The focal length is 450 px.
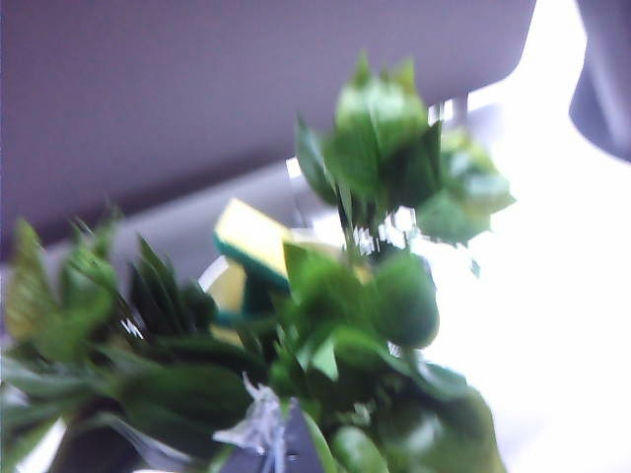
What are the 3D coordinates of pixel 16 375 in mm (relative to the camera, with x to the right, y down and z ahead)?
(-168, 76, 245)

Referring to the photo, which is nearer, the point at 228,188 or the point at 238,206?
the point at 238,206

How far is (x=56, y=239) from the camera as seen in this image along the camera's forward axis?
542 millimetres

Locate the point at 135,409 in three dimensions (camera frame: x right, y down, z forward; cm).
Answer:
(-8.6, 7.9, 20.6)

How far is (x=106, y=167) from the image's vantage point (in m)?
0.51

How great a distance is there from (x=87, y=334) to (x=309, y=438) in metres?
0.20

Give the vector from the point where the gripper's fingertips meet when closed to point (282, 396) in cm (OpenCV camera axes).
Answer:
(-1.0, 3.6, 11.3)

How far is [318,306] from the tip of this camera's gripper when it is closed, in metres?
0.11

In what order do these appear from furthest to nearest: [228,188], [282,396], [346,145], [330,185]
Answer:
[228,188] → [330,185] → [346,145] → [282,396]

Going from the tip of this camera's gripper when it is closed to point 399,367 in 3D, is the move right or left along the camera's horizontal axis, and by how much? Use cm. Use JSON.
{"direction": "right", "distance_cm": 4.4}

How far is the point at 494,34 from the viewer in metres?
0.63

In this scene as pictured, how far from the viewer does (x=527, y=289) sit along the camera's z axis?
0.50 meters

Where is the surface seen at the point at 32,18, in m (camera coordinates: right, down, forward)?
(-0.258, -0.194, 0.394)

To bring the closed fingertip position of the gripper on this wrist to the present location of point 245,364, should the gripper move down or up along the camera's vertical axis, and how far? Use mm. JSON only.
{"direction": "down", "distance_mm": 26}

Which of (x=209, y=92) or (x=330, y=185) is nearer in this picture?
(x=330, y=185)

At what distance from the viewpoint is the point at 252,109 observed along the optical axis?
54.1 centimetres

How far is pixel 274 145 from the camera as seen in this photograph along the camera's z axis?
1.937ft

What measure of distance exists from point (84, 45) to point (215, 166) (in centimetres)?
19.3

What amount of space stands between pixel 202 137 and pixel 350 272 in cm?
38.4

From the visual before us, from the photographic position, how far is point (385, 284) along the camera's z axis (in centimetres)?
22.9

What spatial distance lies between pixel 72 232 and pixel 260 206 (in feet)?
0.76

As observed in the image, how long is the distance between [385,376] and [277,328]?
0.194ft

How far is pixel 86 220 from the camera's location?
54.2 cm

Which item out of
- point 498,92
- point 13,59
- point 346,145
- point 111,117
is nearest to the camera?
point 346,145

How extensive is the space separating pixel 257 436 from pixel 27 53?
0.47m

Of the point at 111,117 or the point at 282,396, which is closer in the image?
the point at 282,396

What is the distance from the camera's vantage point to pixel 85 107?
45.9cm
